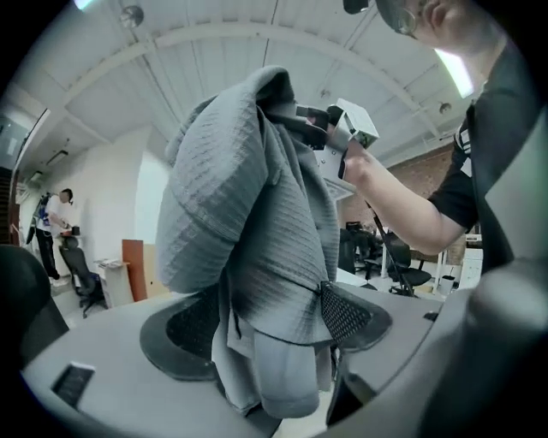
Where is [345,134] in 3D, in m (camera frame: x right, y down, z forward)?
(0.090, -0.107, 0.131)

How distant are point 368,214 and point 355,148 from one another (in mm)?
3941

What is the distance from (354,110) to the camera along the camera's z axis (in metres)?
0.14

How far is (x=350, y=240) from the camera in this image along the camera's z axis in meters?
1.64

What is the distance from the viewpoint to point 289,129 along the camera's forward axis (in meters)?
0.15

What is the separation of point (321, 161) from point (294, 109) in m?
0.08

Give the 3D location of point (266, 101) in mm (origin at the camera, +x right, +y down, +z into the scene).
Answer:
(-8, -160, 136)

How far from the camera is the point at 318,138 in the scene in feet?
0.51

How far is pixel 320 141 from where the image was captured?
15.9cm

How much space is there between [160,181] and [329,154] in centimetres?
291.9

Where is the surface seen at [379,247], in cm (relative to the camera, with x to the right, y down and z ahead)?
(239.9, 60.1, 239.5)

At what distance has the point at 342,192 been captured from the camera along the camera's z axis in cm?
16.9

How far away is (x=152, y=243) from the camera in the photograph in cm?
174.2

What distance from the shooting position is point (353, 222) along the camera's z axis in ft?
12.14

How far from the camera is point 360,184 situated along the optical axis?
16.8 cm

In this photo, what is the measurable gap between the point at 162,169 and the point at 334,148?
117.90 inches
